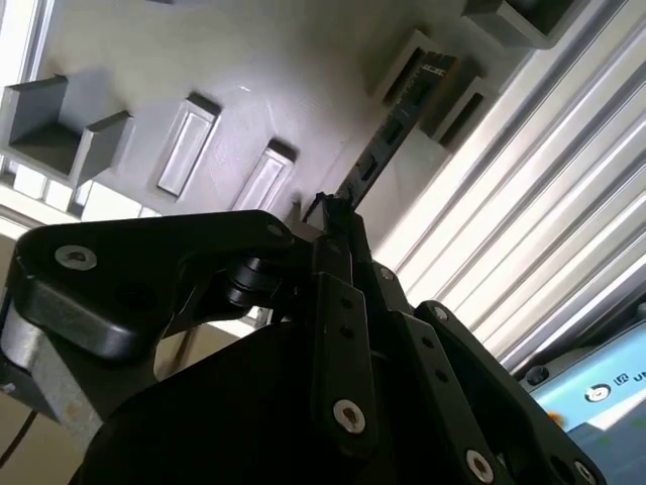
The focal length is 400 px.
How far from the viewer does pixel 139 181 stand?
22.9cm

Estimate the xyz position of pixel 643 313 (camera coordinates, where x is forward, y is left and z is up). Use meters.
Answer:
(0.268, -0.218, -0.049)

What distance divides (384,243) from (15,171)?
228 mm

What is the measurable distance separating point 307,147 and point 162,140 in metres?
0.080

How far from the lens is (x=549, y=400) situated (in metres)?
0.279

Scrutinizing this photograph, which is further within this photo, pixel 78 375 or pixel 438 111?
pixel 438 111

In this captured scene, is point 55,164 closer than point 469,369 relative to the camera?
No

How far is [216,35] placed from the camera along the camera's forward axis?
0.637 feet

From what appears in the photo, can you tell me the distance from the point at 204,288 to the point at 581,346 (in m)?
0.312

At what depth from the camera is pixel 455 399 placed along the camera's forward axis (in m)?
0.076

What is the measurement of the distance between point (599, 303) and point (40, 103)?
0.368 meters

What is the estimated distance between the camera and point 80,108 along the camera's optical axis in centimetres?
21.0

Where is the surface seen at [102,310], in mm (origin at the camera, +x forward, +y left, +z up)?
(65, 36, -11)

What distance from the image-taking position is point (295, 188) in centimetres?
23.3

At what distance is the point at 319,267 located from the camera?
108mm

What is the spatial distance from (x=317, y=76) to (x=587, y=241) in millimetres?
206

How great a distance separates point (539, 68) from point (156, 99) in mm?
203

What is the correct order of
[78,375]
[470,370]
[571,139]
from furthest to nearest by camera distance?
[571,139] > [470,370] > [78,375]

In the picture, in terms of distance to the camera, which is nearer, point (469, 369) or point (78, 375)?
point (78, 375)

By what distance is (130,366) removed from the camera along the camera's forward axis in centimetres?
6.8

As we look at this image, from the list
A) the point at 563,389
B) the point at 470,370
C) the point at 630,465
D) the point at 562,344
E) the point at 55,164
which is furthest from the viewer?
the point at 630,465

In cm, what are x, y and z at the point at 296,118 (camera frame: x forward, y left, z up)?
(21.4, 1.4, 6.6)

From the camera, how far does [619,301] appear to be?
28.6 centimetres
